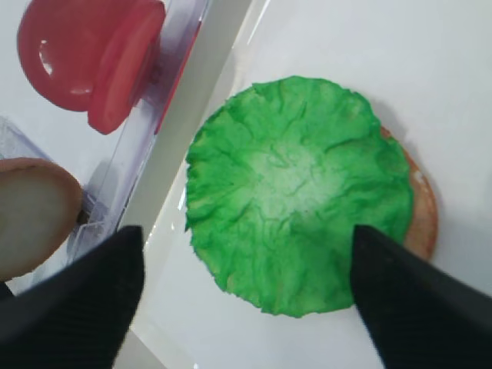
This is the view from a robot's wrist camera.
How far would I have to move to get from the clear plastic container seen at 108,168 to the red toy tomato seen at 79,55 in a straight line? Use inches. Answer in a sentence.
The clear plastic container seen at 108,168 and the red toy tomato seen at 79,55 sit about 4.0 inches from each other.

